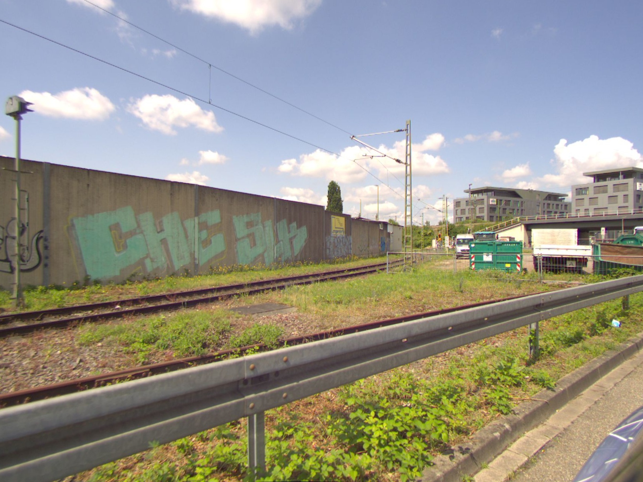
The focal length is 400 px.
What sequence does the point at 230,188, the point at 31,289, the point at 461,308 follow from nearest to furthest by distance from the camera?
1. the point at 461,308
2. the point at 31,289
3. the point at 230,188

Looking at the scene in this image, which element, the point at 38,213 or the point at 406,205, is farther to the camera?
the point at 406,205

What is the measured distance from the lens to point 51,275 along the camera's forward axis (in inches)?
497

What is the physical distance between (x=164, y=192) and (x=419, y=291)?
35.1 feet

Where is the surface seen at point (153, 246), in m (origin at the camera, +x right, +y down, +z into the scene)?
(-6.77, 0.23, 15.73)

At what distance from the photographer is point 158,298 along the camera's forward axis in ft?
37.2

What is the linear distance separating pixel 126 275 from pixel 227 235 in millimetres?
5475

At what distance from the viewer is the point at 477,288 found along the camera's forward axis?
554 inches

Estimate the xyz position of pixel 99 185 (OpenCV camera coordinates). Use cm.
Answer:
(-798, -191, 1389)

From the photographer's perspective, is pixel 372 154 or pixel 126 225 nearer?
pixel 126 225

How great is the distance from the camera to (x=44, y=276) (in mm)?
12439

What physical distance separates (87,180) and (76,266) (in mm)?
2902

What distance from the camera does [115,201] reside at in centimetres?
1442

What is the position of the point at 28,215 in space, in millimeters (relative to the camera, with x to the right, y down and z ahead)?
(-7504, -619, 9828)

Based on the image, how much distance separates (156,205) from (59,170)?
3758 mm

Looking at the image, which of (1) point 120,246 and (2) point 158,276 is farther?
(2) point 158,276

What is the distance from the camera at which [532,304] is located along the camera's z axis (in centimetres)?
1125

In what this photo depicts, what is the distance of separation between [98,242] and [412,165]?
1463cm

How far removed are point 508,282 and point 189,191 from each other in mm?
13802

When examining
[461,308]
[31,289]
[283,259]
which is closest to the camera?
[461,308]

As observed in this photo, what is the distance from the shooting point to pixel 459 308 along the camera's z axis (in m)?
9.76

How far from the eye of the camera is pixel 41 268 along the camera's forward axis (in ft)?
40.5

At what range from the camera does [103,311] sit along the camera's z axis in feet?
30.6
